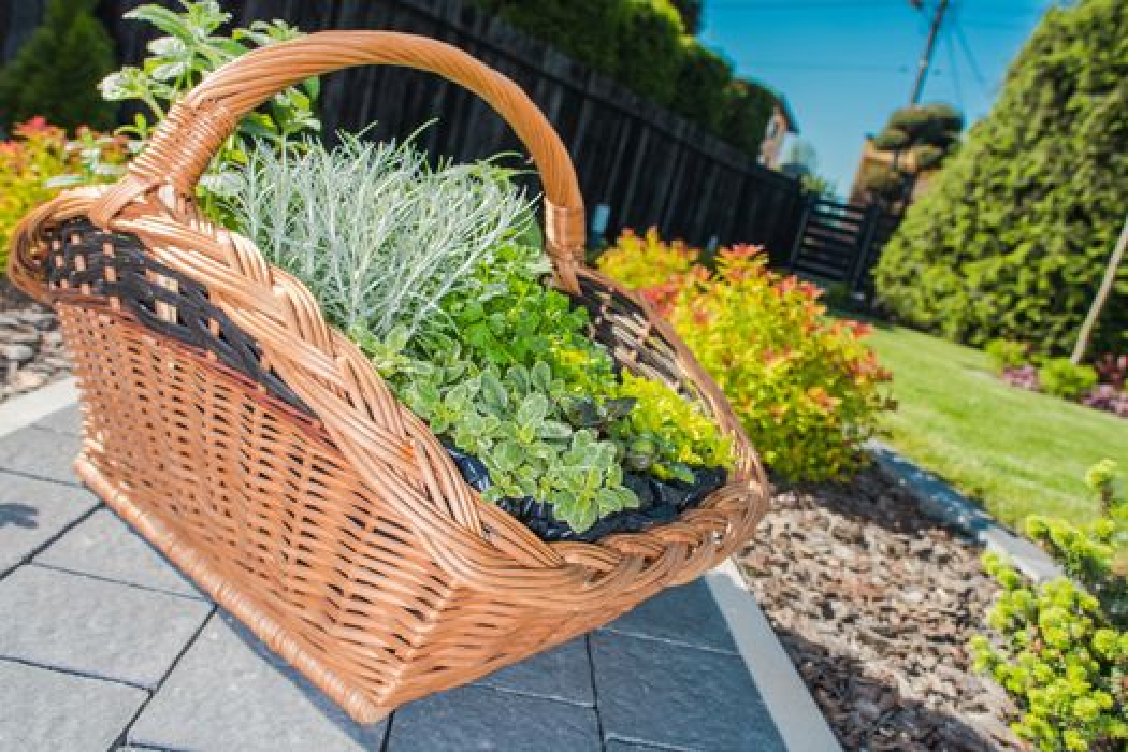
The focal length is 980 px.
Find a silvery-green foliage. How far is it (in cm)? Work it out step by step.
Pixel: (377, 226)
Edge pixels: (228, 207), (527, 230)
Size in the image = sqrt((527 - 228)^2 + (230 - 207)^2) = 300 px
Physical size: about 22.2 cm
Depth = focal length * physical size / size in the image = 980 * 22.2 / 300 = 72.5 cm
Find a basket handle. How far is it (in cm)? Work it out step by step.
Pixel: (336, 54)
Edge pixels: (172, 110), (559, 140)
Size in the image = sqrt((559 - 172)^2 + (140 - 110)^2) = 388 px
Physical size: about 25.1 cm
Depth = focal length * physical size / size in the image = 980 * 25.1 / 388 = 63.4 cm
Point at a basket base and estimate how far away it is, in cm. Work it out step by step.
Pixel: (228, 594)
Edge pixels: (76, 463), (374, 722)
Size in the image = sqrt((374 - 76)^2 + (722 - 463)^2) = 395 px
Physical size: about 28.0 cm
Depth = focal length * physical size / size in the image = 980 * 28.0 / 395 = 69.5 cm
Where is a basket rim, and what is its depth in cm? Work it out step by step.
Pixel: (402, 432)
Edge pixels: (41, 207), (692, 574)
Size in the image = sqrt((692 - 41)^2 + (574 - 207)^2) = 747 px
Physical size: about 41.8 cm
Depth = focal length * physical size / size in the image = 980 * 41.8 / 747 = 54.8 cm
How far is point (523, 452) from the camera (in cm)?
58.0
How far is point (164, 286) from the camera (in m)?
0.63
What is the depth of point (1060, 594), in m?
0.86
